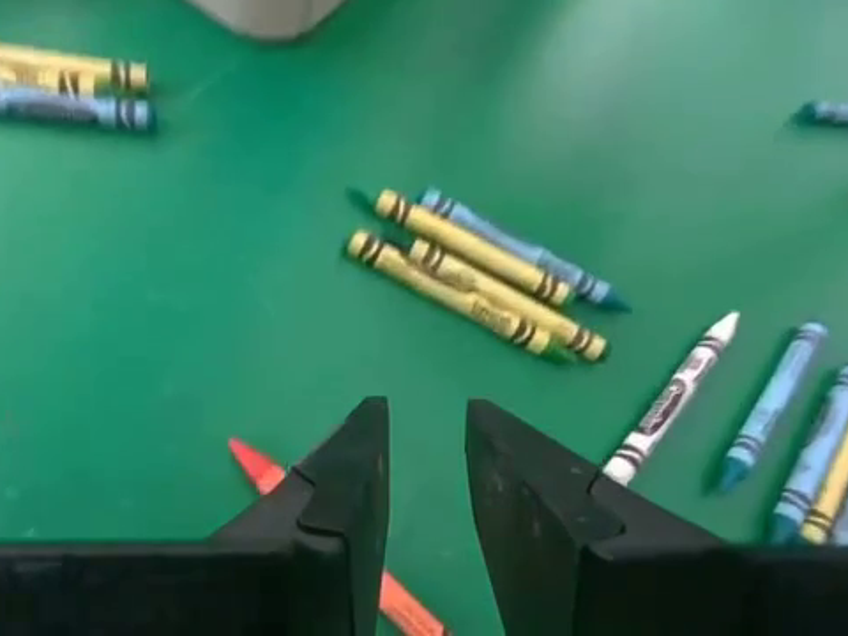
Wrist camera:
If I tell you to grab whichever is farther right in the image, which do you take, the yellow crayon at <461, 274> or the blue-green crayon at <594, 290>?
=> The blue-green crayon.
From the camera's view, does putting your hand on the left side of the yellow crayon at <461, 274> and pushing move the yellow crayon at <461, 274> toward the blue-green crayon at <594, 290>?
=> Yes.
